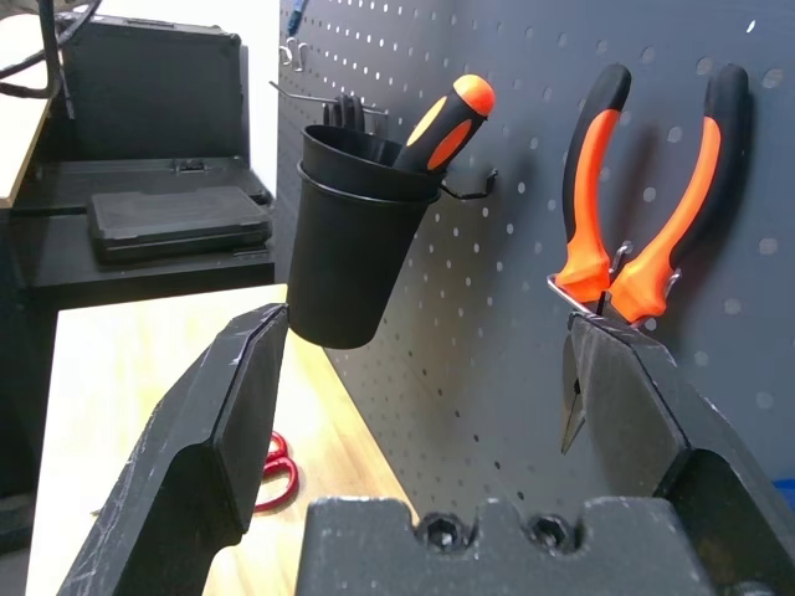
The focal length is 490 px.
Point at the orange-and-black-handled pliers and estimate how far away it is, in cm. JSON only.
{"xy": [686, 221], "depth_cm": 17.5}
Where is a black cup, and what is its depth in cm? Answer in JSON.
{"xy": [349, 235], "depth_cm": 26.2}
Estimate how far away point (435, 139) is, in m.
0.237
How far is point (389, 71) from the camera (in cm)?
38.2
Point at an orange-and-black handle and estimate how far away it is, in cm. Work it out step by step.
Pixel: (447, 118)
Edge pixels: (412, 170), (485, 81)
Size in the image = sqrt((485 - 412)^2 + (170 - 81)^2) = 115 px
True size ≈ 5.3 cm
Distance from the camera = focal length * true size / size in the image = 490 * 5.3 / 115 = 22.6 cm
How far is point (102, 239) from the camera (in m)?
0.881
